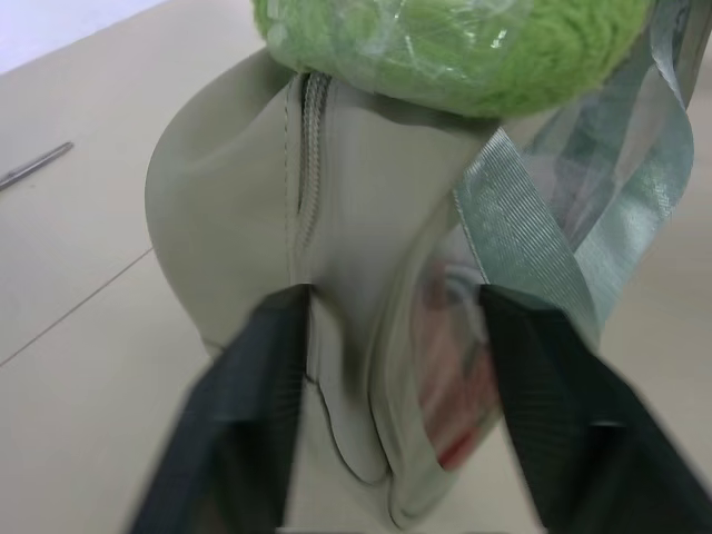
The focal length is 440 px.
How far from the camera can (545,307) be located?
0.086 meters

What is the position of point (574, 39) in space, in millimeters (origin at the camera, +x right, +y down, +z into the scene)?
(33, -34, 65)

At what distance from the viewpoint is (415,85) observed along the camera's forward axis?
7.1 cm

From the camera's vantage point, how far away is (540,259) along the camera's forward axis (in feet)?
0.379

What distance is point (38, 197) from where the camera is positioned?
0.333 m

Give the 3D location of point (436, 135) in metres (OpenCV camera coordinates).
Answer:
(0.016, -0.027, 0.088)

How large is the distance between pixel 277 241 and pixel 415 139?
0.135 ft

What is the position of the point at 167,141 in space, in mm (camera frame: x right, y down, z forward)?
(-53, -36, 124)

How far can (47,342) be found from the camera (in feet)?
0.806

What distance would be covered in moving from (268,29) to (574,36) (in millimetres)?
54

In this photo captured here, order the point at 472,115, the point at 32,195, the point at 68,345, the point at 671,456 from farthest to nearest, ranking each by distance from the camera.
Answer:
the point at 32,195 → the point at 68,345 → the point at 472,115 → the point at 671,456

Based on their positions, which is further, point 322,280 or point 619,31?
point 322,280

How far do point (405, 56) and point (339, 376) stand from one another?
7.2cm

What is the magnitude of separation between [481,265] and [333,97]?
54 millimetres

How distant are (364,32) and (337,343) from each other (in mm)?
67

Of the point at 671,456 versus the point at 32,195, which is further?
the point at 32,195

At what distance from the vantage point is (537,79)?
0.068m

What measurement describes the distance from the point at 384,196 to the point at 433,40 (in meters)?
0.031

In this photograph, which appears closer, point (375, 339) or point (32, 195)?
point (375, 339)

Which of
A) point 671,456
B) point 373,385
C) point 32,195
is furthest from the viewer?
point 32,195

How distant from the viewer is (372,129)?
88 mm

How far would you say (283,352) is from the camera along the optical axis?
0.261 ft

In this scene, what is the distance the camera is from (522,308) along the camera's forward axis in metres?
0.085
